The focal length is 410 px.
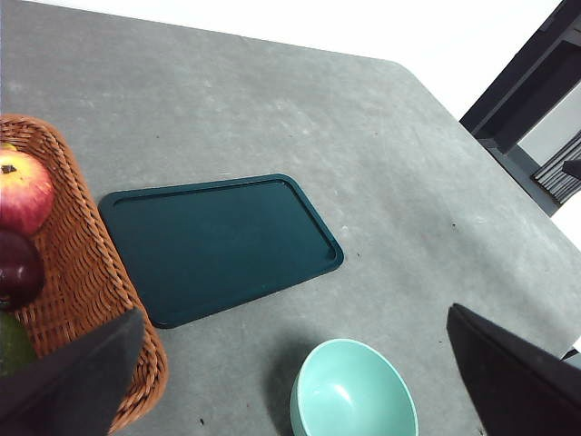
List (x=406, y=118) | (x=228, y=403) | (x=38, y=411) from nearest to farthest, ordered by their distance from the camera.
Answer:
(x=38, y=411) < (x=228, y=403) < (x=406, y=118)

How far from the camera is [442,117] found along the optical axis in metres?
1.014

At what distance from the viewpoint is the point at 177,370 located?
14.03 inches

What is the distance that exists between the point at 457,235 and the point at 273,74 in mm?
435

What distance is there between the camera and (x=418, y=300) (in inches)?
21.70

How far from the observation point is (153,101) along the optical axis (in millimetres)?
564

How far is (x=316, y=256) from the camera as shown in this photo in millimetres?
512

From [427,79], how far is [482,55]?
20.6 centimetres

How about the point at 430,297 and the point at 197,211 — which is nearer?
the point at 197,211

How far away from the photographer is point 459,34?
1134 mm

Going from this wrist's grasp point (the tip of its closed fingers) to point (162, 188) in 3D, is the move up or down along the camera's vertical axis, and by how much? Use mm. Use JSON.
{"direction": "up", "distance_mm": 63}

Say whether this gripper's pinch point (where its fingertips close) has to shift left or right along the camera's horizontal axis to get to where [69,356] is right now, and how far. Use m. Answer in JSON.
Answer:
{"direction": "left", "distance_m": 0.052}

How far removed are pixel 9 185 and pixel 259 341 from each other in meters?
0.251

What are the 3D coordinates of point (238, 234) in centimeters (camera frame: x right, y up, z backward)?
(-6.9, -1.9, -47.8)

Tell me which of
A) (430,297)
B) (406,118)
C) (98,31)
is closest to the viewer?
(430,297)

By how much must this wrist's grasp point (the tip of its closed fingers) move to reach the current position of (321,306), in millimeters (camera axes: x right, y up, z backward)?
(27, -72, -349)

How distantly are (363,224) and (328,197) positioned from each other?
2.57 inches

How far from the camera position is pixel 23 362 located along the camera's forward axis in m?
0.266

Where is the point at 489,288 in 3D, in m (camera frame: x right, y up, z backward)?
(0.299, -0.109, -0.644)

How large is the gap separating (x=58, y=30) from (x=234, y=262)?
0.419 meters

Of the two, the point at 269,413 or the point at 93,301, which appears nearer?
the point at 93,301

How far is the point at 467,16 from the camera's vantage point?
1.091 metres

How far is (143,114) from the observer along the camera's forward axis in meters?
0.538

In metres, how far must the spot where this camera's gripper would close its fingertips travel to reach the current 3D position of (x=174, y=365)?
0.276

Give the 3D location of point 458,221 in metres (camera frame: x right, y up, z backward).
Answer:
(0.286, -0.005, -0.733)

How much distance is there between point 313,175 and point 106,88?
304 millimetres

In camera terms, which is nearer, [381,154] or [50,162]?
[50,162]
